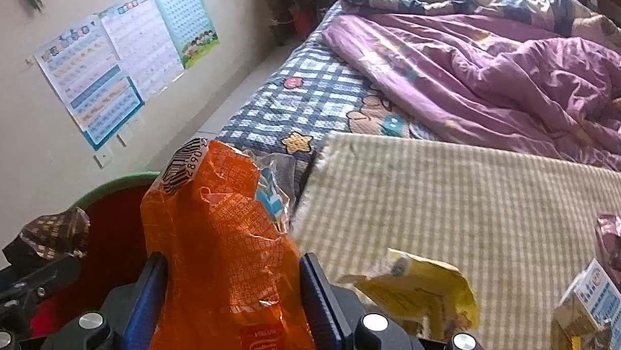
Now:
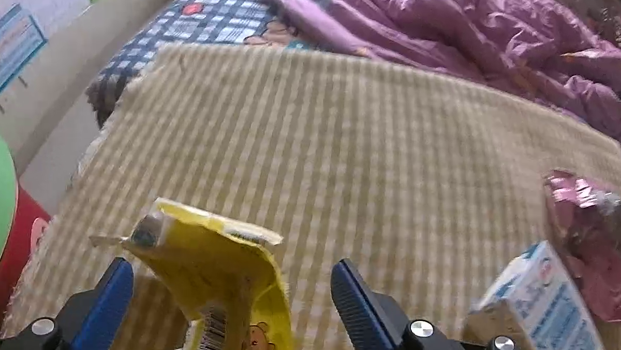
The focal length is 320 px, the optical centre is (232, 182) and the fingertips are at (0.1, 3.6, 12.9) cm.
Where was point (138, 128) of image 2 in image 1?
[334, 201]
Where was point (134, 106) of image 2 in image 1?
[325, 183]
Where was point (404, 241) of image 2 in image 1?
[515, 270]
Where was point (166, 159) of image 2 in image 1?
[363, 224]
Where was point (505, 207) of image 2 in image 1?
[571, 244]
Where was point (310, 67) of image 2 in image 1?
[445, 156]
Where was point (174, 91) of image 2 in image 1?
[354, 173]
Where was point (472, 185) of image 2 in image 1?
[551, 232]
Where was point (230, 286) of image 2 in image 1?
[429, 303]
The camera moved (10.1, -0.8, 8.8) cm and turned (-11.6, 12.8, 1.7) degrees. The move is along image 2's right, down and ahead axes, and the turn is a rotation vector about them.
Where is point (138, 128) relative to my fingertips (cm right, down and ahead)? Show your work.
Match in image 1: (334, 201)
Lens distortion: too large to triangulate
Depth by eye ≈ 22.8 cm
Right of the camera ≈ -7.0 cm
Down from the camera ≈ -4.0 cm
Offset = (right, down, depth) − fingertips = (-7.0, -4.0, 22.8) − (0.1, 3.6, 12.9) = (-7.1, -7.6, 9.9) cm
Is that point where the fingertips would close? no
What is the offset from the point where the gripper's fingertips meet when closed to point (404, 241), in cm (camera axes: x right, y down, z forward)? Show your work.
Match in image 1: (515, 270)
Lens distortion: too large to triangulate
Depth by eye ≈ 15.3 cm
Right of the camera ≈ 9.4 cm
Down from the camera ≈ 3.2 cm
Offset = (right, down, depth) − fingertips = (9.4, 3.2, 15.3) − (0.1, 3.6, 12.9) = (9.3, -0.4, 2.4) cm
Is that point where the fingertips would close? no
